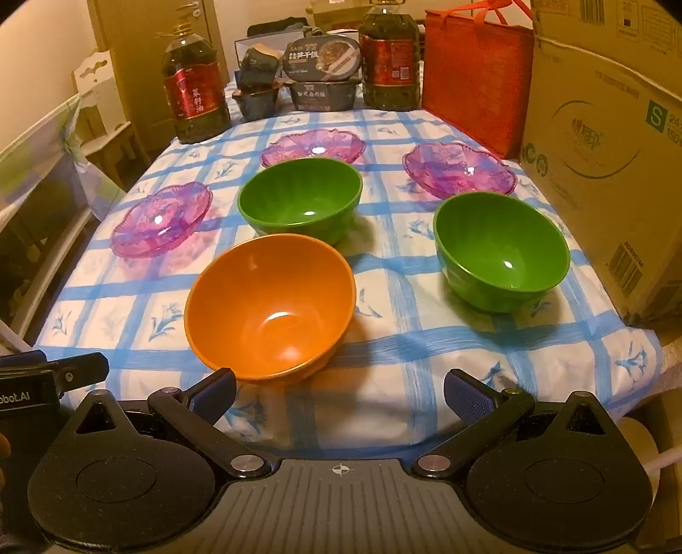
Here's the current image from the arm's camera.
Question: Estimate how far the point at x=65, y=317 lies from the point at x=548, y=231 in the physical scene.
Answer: They're about 67.5cm apart.

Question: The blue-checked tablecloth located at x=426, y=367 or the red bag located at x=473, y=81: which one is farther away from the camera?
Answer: Probably the red bag.

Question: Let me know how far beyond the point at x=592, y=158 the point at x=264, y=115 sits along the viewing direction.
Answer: About 44.5cm further away.

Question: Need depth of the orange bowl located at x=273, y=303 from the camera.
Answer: I'd say 33.6cm.

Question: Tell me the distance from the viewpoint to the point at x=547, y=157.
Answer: Its depth is about 42.2cm.

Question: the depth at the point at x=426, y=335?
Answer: Looks like 29.6cm.

